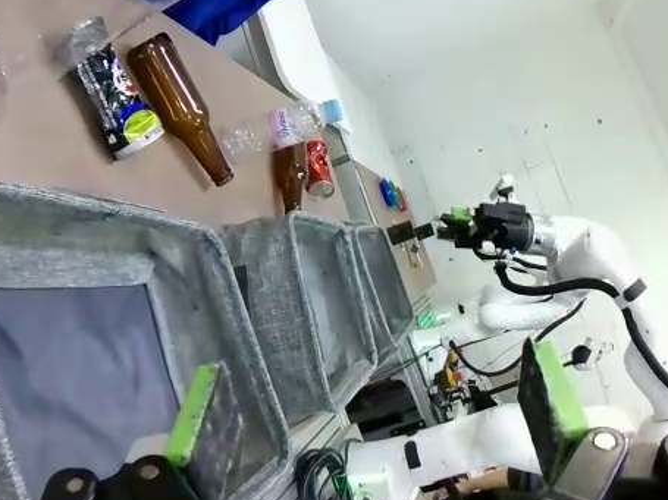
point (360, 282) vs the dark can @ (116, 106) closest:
The dark can @ (116, 106)
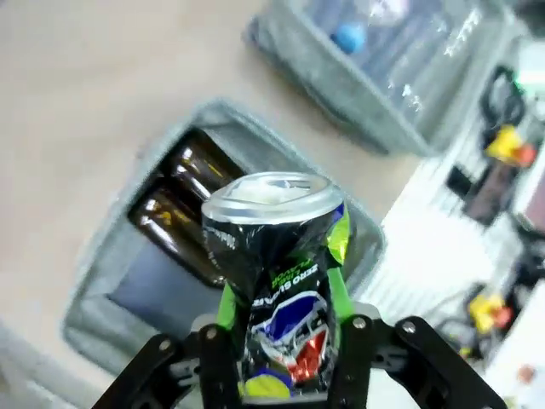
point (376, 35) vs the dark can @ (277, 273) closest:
The dark can @ (277, 273)
